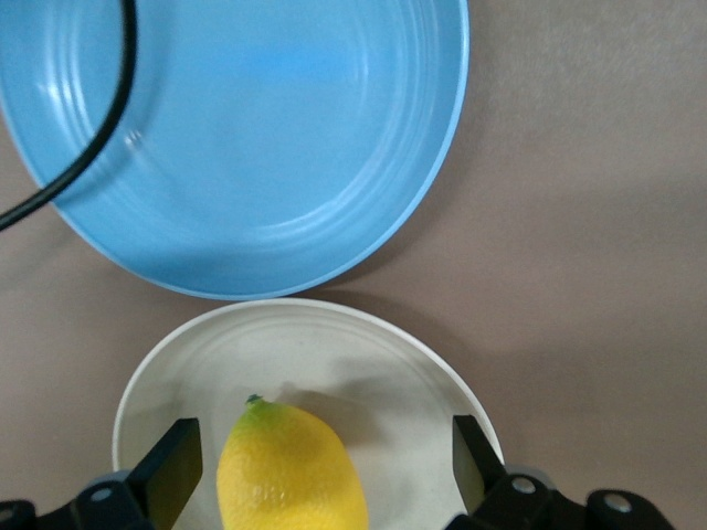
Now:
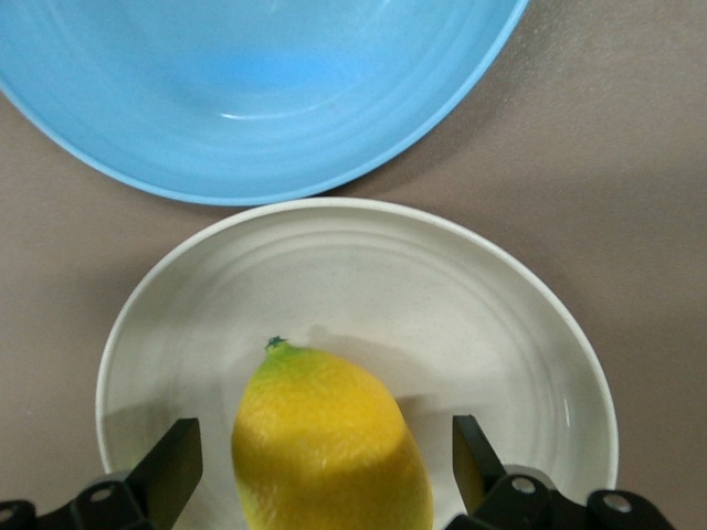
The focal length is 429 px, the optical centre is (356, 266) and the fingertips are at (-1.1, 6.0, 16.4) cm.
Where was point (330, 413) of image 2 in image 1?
[289, 457]
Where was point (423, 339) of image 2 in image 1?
[368, 395]
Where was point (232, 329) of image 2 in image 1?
[221, 380]
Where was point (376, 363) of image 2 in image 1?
[331, 412]
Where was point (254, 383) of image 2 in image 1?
[235, 432]
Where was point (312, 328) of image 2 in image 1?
[283, 383]
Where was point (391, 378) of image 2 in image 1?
[343, 423]
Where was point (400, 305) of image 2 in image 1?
[351, 369]
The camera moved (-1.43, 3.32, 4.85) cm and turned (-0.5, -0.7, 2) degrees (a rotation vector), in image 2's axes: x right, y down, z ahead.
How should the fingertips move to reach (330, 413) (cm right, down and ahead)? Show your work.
In image 1: (289, 457)
Lens distortion: small
With the camera's turn undone = (289, 457) rotated by (0.5, 0.7, -2) degrees = (301, 454)
Disparity in y = 454 - 413 = 41 px
Pixels from centre = 454 - 266 = 188 px
Depth = (focal length · move down - pixels from centre · move ahead) / disparity = (429 · 3.32 - 188 · 4.85) / 41 = (1424.28 - 911.8) / 41 = 512.48 / 41 = 12.5 cm
Right of the camera = (x - centre x) · depth / focal length = (330 - 356) · 12.5 / 429 = -0.8 cm
Down from the camera = (y - centre y) · depth / focal length = (413 - 266) · 12.5 / 429 = 4.3 cm
From the fingertips = (right, down, depth) - fingertips = (-0.8, 4.3, 12.5) - (-1.1, 6.0, 16.4) = (0.3, -1.7, -3.9) cm
Would closing now pinch that exact spot? no
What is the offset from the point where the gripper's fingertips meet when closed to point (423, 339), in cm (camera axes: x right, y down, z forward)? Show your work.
In image 1: (368, 395)
Lens distortion: small
With the camera's turn undone = (368, 395) rotated by (0.5, 0.7, -2) degrees = (378, 390)
Disparity in y = 390 - 339 = 51 px
Pixels from centre = 390 - 266 = 124 px
Depth = (focal length · move down - pixels from centre · move ahead) / disparity = (429 · 3.32 - 124 · 4.85) / 51 = (1424.28 - 601.4) / 51 = 822.88 / 51 = 16.1 cm
Right of the camera = (x - centre x) · depth / focal length = (423 - 356) · 16.1 / 429 = 2.5 cm
Down from the camera = (y - centre y) · depth / focal length = (339 - 266) · 16.1 / 429 = 2.7 cm
From the fingertips = (right, down, depth) - fingertips = (2.5, 2.7, 16.1) - (-1.1, 6.0, 16.4) = (3.6, -3.3, -0.3) cm
Would closing now pinch that exact spot? no
